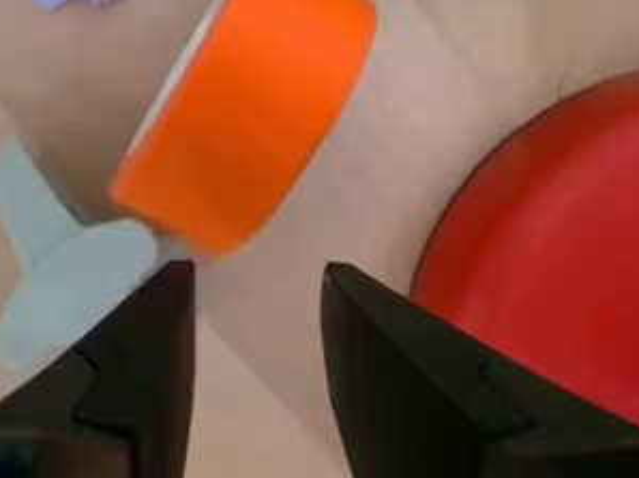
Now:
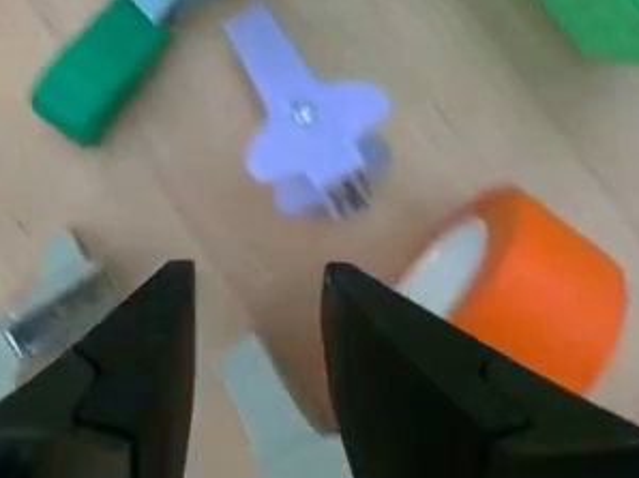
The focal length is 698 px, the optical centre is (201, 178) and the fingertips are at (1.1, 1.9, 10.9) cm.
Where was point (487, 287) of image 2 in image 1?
[222, 24]
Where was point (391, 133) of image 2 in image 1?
out of view
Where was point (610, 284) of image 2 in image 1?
[358, 12]
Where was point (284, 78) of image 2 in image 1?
out of view
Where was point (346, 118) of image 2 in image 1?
out of view
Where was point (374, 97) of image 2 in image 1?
out of view
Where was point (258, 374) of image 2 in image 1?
[19, 178]
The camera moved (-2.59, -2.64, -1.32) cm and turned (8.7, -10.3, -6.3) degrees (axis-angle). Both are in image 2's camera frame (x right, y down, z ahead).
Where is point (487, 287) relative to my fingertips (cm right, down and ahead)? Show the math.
In image 1: (222, 24)
Lens distortion: small
With the camera's turn undone = (222, 24) rotated by (-8.7, 10.3, 6.3) degrees = (359, 140)
Shift in y = 140 - 287 = -147 px
Pixels from centre = 140 - 178 = -38 px
Depth = (focal length * move down - pixels from centre * move ahead) / shift = (698 * (-2.64) - (-38) * (-1.32)) / (-147) = (-1842.72 - 50.16) / (-147) = -1892.88 / (-147) = 12.9 cm
Right of the camera = (x - centre x) * depth / focal length = (487 - 201) * 12.9 / 698 = 5.3 cm
Down from the camera = (y - centre y) * depth / focal length = (287 - 178) * 12.9 / 698 = 2.0 cm
From the fingertips = (right, down, depth) - fingertips = (5.3, 2.0, 12.9) - (1.1, 1.9, 10.9) = (4.2, 0.1, 2.0) cm
Between the fingers? no
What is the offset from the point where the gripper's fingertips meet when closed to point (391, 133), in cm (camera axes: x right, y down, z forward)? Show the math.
In image 1: out of view, so can't triangulate
Depth ≈ 18.3 cm
Right of the camera = (x - centre x) * depth / focal length = (391 - 201) * 18.3 / 698 = 5.0 cm
Down from the camera = (y - centre y) * depth / focal length = (133 - 178) * 18.3 / 698 = -1.2 cm
From the fingertips = (right, down, depth) - fingertips = (5.0, -1.2, 18.3) - (1.1, 1.9, 10.9) = (3.9, -3.1, 7.4) cm
Between the fingers? no
